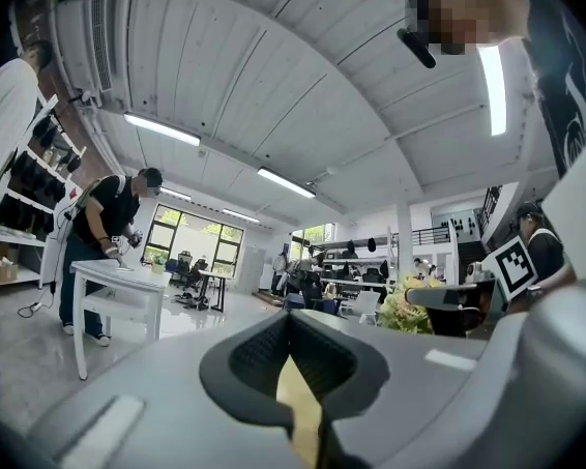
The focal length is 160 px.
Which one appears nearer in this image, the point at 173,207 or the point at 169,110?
the point at 169,110

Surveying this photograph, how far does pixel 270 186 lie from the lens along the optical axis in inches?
146.29

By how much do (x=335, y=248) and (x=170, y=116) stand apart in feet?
14.308

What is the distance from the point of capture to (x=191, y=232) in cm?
493.8

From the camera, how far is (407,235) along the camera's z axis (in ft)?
9.084

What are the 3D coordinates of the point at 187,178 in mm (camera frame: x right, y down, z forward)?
(-2827, -1516, 3595)

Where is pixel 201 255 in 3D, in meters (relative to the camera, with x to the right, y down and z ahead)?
(-3.288, 0.748, 5.090)

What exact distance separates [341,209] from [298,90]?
317.8 centimetres

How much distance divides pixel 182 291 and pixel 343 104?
554.7 cm

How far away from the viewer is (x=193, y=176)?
3.491 m

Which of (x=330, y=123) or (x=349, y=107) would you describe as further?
(x=330, y=123)

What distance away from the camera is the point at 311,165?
2.799 m

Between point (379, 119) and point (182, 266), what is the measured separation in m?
6.353

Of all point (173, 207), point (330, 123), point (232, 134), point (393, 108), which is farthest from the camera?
point (173, 207)

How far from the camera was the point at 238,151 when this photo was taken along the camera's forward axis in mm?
2548

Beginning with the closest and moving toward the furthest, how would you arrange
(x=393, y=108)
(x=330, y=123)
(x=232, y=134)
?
(x=393, y=108) → (x=330, y=123) → (x=232, y=134)

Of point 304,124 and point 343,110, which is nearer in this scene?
point 343,110

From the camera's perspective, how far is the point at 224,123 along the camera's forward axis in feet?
6.556

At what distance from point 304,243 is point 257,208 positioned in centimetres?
216.2

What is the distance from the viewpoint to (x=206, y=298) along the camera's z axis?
289.0 centimetres

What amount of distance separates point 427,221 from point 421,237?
0.917m

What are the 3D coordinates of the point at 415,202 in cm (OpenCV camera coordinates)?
(258.9, -67.6, 278.0)

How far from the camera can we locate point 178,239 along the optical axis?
470.8 cm
